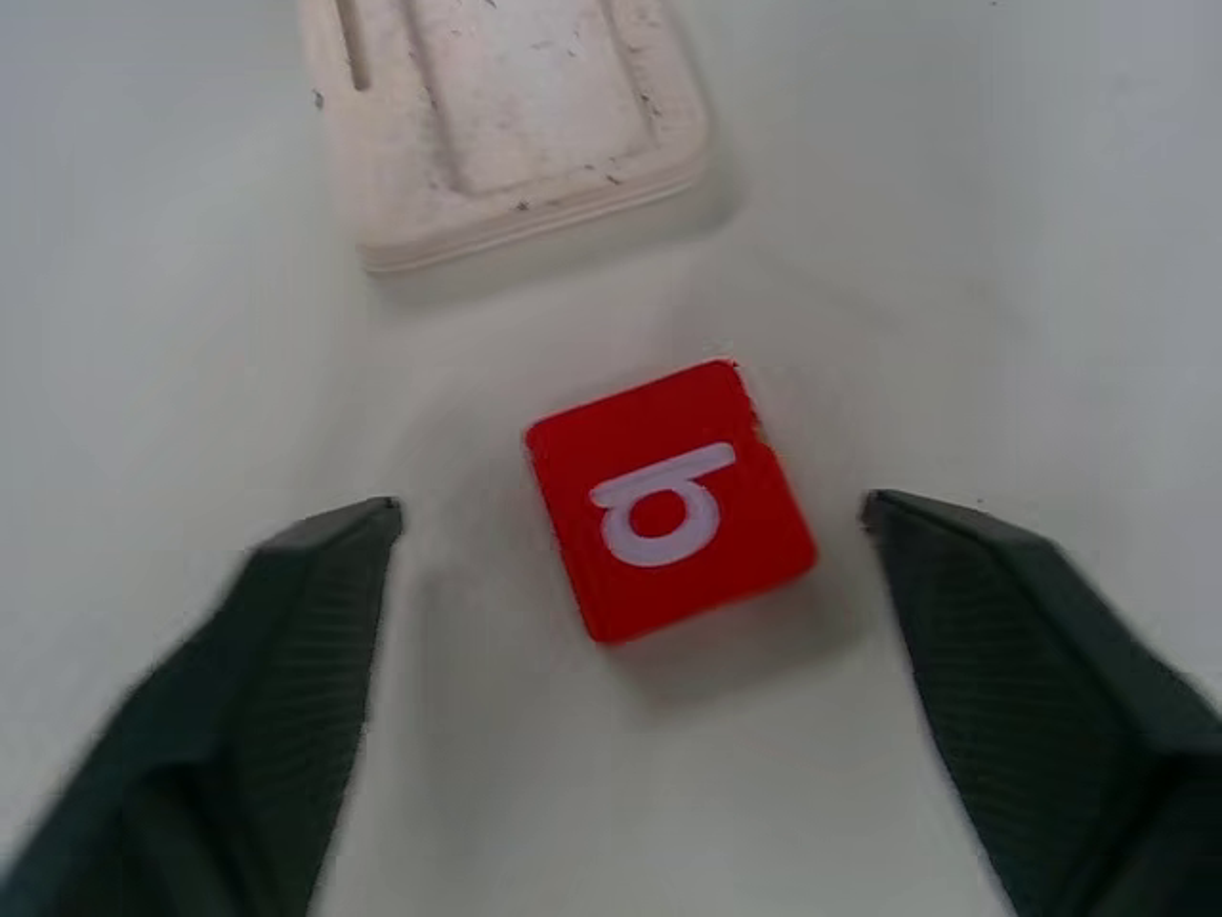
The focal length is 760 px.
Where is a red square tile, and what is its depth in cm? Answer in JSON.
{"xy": [676, 520], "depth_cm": 10.3}
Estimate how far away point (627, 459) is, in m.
0.106
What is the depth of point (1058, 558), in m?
0.072
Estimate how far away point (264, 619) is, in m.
0.065
